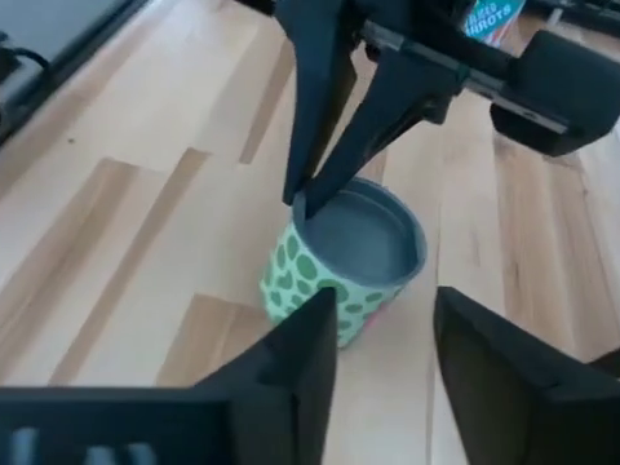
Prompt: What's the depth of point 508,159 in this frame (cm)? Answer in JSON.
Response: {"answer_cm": 33.2}

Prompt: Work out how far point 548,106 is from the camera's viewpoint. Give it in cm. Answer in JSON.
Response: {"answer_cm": 14.0}

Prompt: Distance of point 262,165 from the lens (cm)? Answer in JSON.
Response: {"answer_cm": 29.3}

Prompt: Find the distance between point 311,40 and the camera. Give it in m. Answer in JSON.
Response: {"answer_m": 0.165}

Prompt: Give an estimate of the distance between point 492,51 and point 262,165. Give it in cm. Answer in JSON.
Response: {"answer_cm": 17.4}

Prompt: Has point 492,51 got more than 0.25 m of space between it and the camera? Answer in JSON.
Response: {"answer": false}

